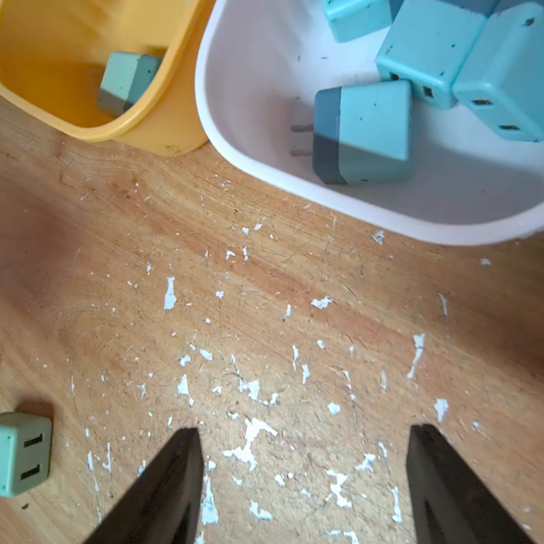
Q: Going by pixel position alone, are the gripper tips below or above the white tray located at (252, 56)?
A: In the picture, the gripper tips are below the white tray located at (252, 56).
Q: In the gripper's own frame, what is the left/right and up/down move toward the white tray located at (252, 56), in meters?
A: It's 0.029 m left and 0.082 m up.
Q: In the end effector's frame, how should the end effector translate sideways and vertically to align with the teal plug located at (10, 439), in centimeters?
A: Move 18.8 cm left and 12.2 cm down.
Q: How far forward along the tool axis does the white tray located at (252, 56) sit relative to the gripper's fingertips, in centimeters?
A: Looks like 15.0 cm.
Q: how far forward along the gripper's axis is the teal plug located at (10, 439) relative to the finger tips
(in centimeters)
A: 8.9 cm.
